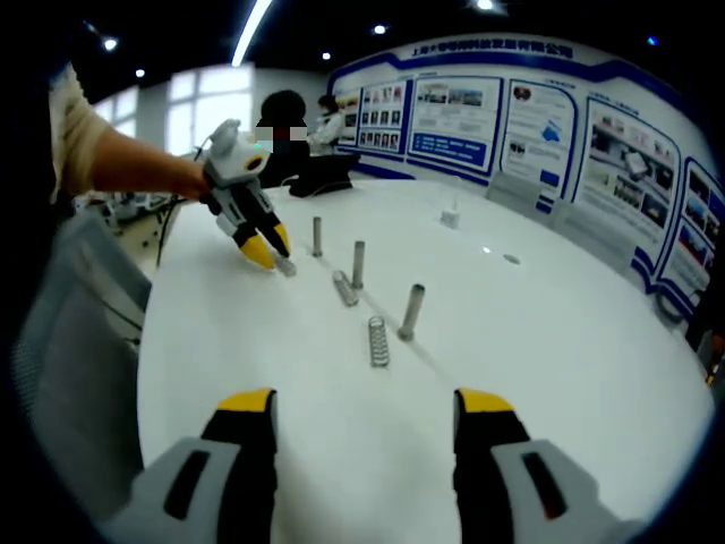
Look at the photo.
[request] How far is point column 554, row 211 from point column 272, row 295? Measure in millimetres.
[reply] About 1059 mm.
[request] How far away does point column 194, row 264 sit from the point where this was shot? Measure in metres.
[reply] About 0.296 m.
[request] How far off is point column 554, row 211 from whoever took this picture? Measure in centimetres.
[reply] About 73.8 cm.
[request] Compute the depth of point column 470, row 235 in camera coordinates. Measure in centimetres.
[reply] About 49.6 cm.
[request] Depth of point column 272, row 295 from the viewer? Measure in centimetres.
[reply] About 25.8 cm.
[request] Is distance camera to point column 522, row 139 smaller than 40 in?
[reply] No.
